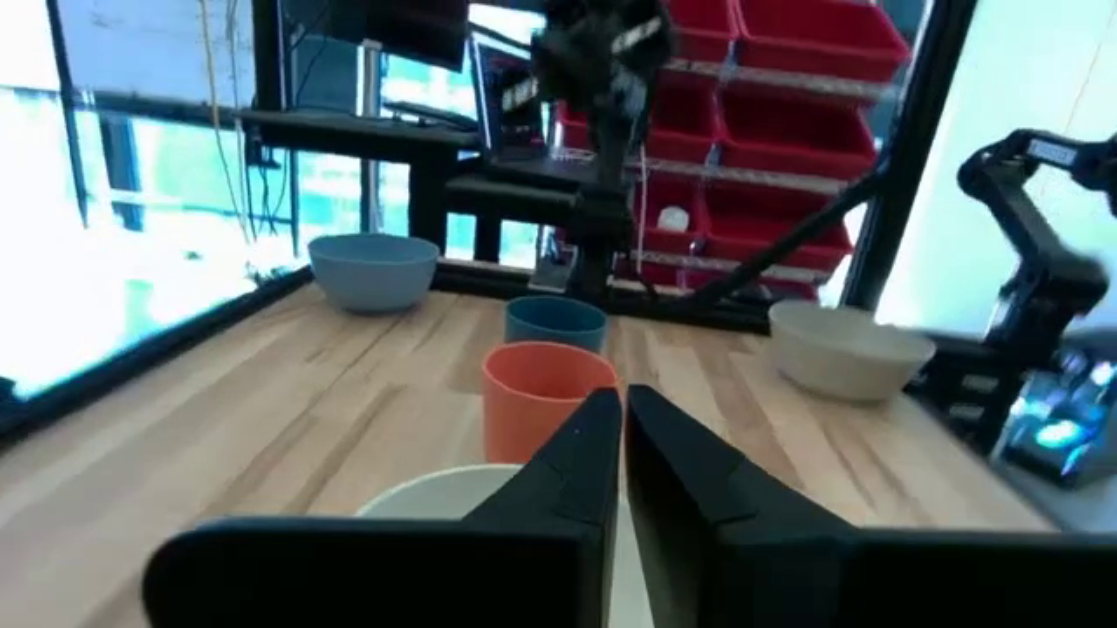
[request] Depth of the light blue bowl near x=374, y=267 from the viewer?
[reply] 62.2 cm
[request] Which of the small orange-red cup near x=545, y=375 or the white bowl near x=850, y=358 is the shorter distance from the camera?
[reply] the small orange-red cup
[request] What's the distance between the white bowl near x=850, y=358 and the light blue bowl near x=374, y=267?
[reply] 50.8 cm
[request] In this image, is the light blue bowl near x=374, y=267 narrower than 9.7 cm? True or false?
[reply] false
